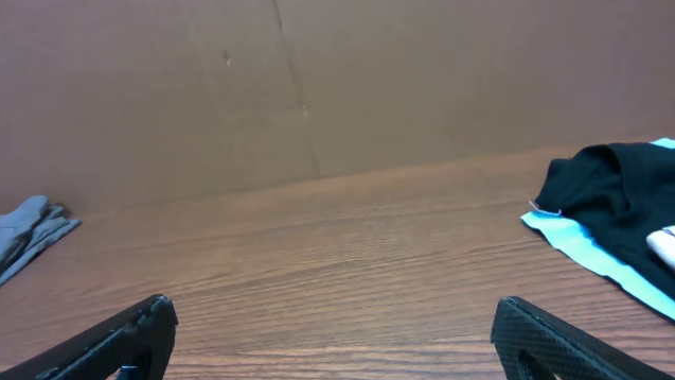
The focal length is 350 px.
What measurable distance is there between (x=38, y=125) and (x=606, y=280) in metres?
0.88

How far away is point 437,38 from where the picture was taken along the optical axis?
52.3 centimetres

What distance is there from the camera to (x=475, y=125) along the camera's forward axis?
58.2 centimetres

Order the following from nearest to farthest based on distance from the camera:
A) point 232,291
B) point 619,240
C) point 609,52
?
point 619,240 → point 232,291 → point 609,52

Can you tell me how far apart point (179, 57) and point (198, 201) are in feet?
0.86

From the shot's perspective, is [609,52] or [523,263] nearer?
[523,263]

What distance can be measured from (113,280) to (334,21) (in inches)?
19.34

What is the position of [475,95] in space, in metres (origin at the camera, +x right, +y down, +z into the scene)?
(0.224, -0.154, 0.559)

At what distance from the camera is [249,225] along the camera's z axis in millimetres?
541

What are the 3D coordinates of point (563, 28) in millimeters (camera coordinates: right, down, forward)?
(335, -240, 507)

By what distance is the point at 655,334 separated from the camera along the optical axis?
0.26 metres

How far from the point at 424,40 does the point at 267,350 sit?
1.556 feet

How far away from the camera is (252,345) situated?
0.33 meters

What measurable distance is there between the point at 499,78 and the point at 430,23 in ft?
0.46

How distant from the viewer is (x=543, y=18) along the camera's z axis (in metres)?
0.50

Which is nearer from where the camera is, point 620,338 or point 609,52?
point 620,338

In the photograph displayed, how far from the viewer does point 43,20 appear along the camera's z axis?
535mm

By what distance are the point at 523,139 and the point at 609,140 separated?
134 millimetres

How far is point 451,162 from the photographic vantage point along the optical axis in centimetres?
59.8

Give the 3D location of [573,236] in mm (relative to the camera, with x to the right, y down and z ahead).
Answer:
(253, 49, 367)

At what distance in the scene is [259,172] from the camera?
645mm

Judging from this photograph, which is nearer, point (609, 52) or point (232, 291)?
point (232, 291)

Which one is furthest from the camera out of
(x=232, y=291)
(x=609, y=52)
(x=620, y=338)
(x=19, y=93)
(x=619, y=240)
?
(x=19, y=93)
